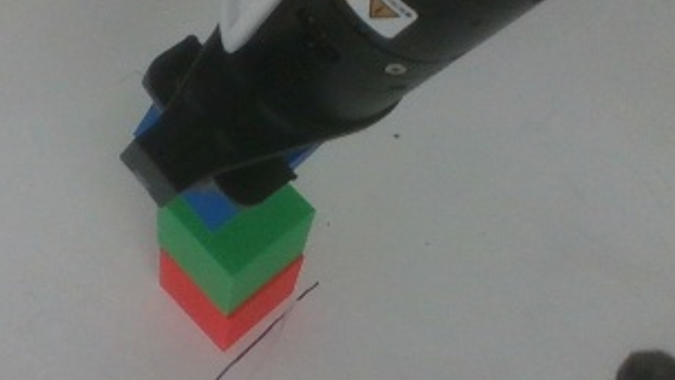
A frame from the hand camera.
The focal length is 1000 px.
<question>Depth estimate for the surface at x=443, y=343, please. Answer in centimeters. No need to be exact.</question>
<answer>approx. 53 cm</answer>
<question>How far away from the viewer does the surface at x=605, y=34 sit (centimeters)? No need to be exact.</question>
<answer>approx. 65 cm</answer>
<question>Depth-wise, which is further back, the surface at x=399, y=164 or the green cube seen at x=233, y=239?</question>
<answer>the surface at x=399, y=164</answer>
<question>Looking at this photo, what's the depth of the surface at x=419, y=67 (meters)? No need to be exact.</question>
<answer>approx. 0.25 m</answer>
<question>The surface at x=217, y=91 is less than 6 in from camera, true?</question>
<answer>no</answer>
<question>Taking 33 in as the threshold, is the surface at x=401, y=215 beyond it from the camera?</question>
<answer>no</answer>
